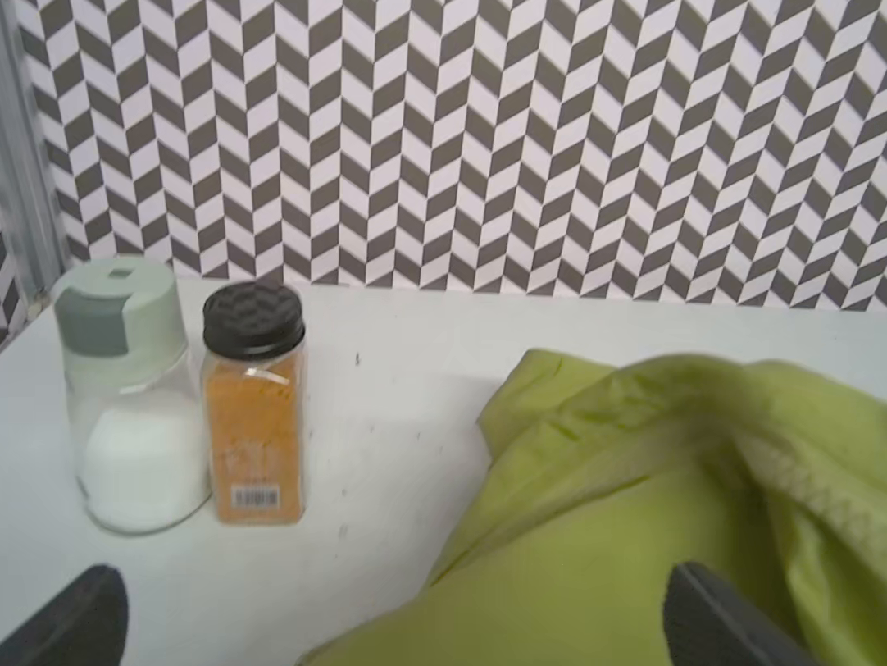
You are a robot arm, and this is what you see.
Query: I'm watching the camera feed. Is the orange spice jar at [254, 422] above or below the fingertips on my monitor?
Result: above
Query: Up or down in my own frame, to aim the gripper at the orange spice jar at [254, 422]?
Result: down
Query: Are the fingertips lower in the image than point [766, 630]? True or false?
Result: false
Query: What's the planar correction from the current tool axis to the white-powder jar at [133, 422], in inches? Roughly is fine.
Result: left: 4 in and down: 3 in
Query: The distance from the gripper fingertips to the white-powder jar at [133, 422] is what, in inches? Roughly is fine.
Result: approx. 7 in
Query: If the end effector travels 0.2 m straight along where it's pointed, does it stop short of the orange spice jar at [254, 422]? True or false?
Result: false
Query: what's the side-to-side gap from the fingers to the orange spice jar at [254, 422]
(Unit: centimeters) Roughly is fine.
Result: left: 5 cm
